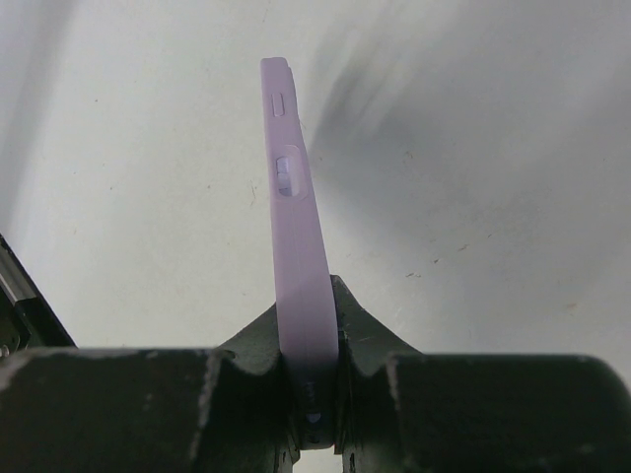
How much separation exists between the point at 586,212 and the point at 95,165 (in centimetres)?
36.9

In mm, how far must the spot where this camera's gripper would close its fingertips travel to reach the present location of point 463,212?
95

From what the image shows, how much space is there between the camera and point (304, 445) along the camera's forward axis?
3.71 inches

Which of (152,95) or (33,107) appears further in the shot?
(33,107)

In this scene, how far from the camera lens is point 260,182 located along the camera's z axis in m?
0.258

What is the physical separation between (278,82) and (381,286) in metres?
0.126

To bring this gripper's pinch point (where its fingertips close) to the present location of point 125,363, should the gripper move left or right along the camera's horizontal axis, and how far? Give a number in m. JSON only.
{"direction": "left", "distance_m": 0.016}

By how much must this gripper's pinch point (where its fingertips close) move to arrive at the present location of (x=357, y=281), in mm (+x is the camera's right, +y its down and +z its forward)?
(23, 8, 80)

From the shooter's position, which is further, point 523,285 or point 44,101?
point 44,101

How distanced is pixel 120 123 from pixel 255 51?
0.146m

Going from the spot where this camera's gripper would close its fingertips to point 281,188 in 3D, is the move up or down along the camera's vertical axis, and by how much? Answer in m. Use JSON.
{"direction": "up", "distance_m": 0.031}

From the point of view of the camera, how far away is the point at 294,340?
0.258 ft

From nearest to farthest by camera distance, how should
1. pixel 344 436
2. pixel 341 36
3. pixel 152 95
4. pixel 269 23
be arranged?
pixel 344 436
pixel 341 36
pixel 269 23
pixel 152 95

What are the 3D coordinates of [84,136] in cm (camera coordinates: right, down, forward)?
(-21.5, -9.4, 34.8)

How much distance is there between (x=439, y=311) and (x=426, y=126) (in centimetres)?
9.9

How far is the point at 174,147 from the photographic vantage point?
0.963 feet

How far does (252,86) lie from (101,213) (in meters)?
0.193

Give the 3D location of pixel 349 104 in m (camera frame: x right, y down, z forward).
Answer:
(0.017, -0.078, 0.223)

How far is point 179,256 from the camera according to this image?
0.300 metres

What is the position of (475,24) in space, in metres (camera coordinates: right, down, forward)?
(0.077, -0.106, 0.188)

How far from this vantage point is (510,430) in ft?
0.099

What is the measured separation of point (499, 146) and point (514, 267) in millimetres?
60

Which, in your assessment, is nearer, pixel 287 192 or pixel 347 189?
pixel 287 192

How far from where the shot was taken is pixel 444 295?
0.676 ft

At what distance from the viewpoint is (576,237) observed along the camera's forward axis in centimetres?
17.5

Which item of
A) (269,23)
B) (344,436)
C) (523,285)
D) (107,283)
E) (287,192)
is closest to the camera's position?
(344,436)

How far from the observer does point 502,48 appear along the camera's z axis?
0.184 meters
